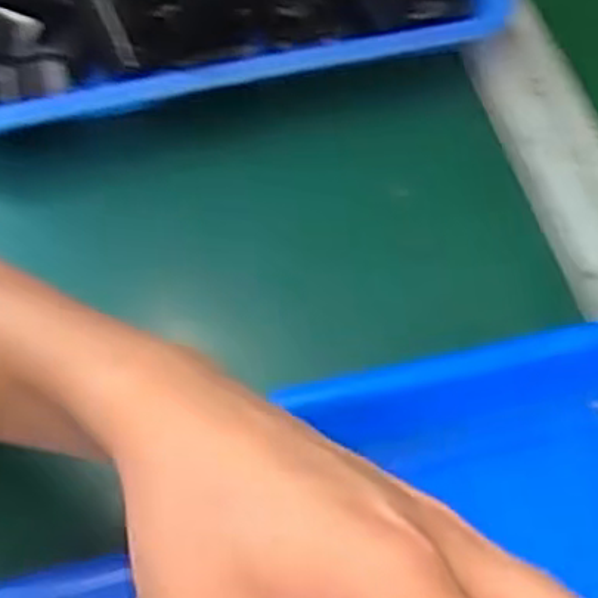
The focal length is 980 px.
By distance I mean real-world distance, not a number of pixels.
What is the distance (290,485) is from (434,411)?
156 millimetres

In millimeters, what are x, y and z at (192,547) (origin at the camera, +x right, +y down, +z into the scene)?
(-25, 60, 242)

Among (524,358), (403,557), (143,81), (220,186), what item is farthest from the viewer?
(220,186)

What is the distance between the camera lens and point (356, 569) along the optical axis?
0.227m

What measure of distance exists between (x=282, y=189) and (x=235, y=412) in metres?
0.296

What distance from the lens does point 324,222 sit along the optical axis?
547 millimetres

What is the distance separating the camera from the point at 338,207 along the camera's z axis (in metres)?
0.538

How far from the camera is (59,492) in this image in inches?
16.14

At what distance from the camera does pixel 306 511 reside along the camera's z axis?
0.236m

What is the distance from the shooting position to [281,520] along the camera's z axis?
9.33 inches

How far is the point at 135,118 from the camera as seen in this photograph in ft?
1.714

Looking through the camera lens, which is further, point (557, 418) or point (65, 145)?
point (65, 145)

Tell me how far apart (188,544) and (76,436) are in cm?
6.3

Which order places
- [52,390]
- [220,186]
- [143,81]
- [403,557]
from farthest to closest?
[220,186] > [143,81] > [52,390] > [403,557]

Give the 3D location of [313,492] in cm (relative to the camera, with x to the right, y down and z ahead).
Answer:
(0.4, 4.6, 23.8)

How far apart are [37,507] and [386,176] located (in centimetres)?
24.2

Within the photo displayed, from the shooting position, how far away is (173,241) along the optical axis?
1.906 ft

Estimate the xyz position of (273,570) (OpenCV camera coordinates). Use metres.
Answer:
(-0.006, 0.063, 0.232)

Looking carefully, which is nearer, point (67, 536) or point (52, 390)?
point (52, 390)

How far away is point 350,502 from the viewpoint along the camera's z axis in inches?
9.23

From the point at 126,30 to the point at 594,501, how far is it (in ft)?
1.090

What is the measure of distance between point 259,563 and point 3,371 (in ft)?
0.364
